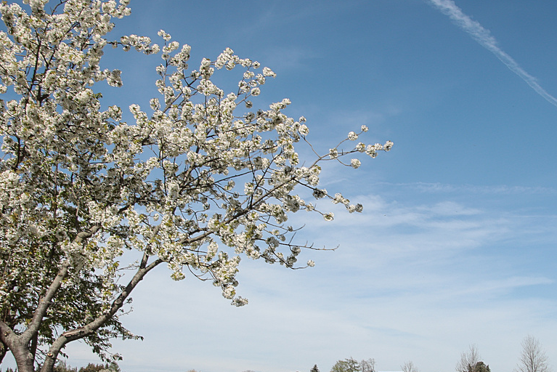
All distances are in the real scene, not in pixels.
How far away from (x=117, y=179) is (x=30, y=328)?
267cm

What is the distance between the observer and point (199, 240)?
8943 millimetres

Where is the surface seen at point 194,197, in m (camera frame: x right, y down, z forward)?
(-1.38, 0.23, 9.69)

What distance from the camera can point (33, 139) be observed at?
28.9 feet

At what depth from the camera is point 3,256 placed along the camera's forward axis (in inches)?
549

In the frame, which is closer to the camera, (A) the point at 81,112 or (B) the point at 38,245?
(A) the point at 81,112

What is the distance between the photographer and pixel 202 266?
27.3ft

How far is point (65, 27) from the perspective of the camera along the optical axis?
29.8 ft

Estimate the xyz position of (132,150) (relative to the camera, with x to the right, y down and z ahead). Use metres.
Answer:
(-2.24, -0.54, 9.09)

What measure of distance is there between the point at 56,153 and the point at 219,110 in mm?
2698

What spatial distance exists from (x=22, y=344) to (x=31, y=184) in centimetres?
249

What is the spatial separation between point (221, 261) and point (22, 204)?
10.2 ft

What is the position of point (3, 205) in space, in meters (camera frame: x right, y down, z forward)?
(-3.88, 0.31, 8.46)

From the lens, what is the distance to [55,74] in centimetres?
885

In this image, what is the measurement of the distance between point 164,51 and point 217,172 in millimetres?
2273

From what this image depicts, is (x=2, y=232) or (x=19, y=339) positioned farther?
(x=2, y=232)

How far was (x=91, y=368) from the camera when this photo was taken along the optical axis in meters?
77.3

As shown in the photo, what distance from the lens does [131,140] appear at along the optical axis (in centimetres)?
921

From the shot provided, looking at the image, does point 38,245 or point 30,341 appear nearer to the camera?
point 30,341

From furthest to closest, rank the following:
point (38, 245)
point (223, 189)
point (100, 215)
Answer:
point (38, 245) > point (223, 189) > point (100, 215)

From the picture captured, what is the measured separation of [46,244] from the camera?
10788mm

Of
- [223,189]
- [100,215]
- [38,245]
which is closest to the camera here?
[100,215]

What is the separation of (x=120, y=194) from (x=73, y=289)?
419cm
